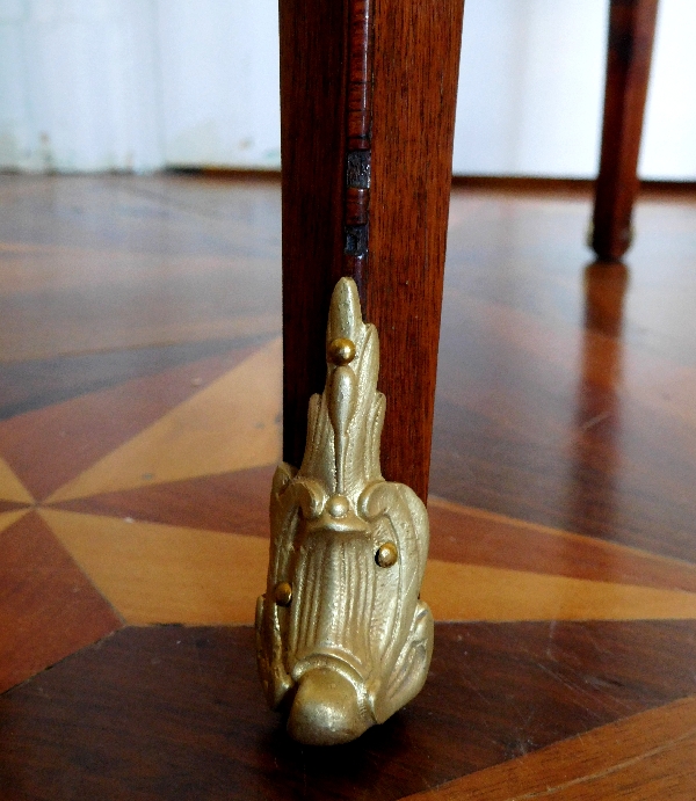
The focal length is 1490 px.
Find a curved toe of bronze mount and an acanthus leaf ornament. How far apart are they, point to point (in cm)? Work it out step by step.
Curved toe of bronze mount: pixel (326, 710), depth ≈ 31.9 cm
Acanthus leaf ornament: pixel (343, 560), depth ≈ 33.2 cm
Offset in the image plane ≈ 3.1 cm
Depth offset = 33.2 - 31.9 = 1.3 cm
Straight-line distance = √(offset in the image plane² + depth offset²) = √(3.1² + 1.3²) = 3.4 cm
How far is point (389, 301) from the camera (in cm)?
33.5
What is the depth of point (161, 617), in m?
0.39
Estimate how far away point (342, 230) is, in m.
0.33
